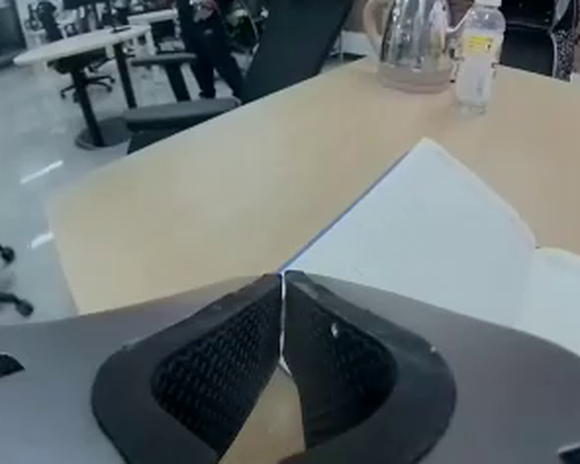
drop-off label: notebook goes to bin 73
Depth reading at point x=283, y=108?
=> 45.9 centimeters
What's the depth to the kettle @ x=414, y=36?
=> 43.8 centimeters
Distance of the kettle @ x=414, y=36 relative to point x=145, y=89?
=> 321.0 centimeters
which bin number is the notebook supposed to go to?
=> The notebook should go to bin 73.
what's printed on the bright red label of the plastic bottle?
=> The label is yellow, not red.
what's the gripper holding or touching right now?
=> The jaws look closed on the edge of the open book or notebook with white pages.
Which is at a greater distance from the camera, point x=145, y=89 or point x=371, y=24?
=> point x=145, y=89
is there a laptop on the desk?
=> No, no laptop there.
